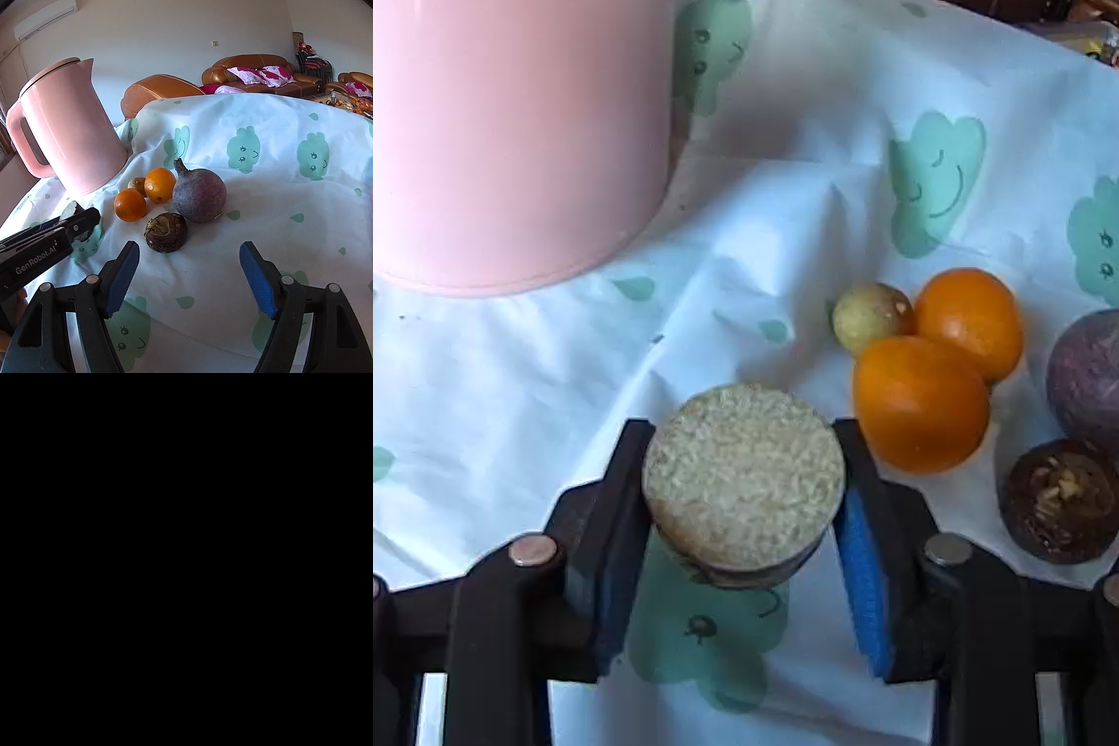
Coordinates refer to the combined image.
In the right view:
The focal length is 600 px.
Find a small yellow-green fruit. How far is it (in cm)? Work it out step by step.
Location: (872, 315)
Opposite edges: (833, 330), (907, 298)
Size in pixels = √((907 − 833)² + (330 − 298)²) = 81 px
Physical size ≈ 2.4 cm
Depth = focal length × physical size ÷ size in pixels = 600 × 2.4 ÷ 81 = 17.8 cm
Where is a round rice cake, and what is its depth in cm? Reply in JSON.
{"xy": [743, 474], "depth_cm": 9.6}
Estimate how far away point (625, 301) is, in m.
0.19
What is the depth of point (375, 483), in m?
0.13
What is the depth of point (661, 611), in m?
0.12
